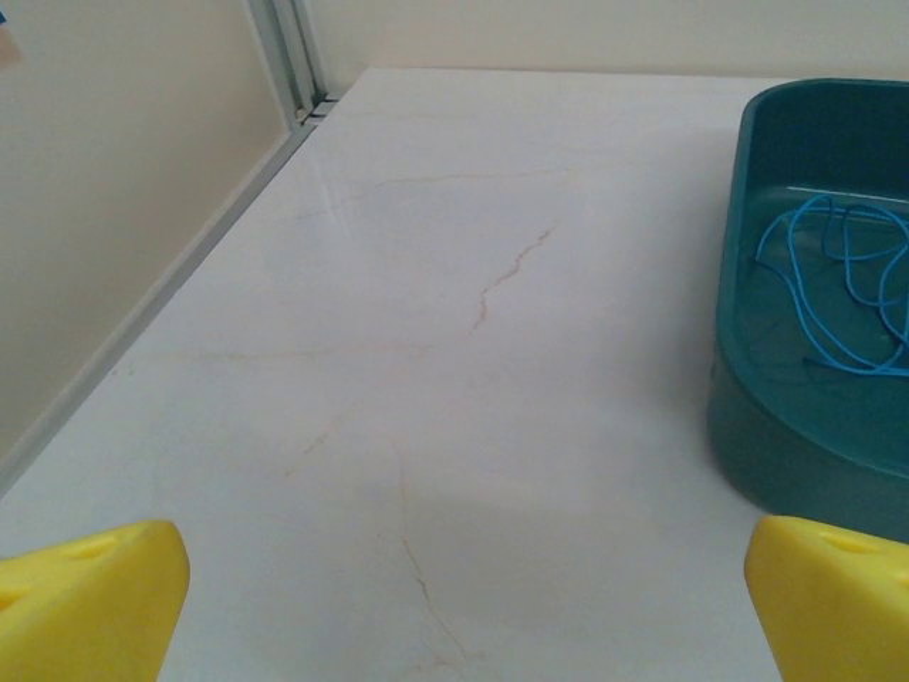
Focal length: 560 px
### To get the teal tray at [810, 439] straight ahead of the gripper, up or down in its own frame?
down

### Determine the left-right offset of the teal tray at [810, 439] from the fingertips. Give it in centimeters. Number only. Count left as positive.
-9.7

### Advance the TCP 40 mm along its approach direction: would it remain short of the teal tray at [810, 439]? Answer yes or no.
Yes

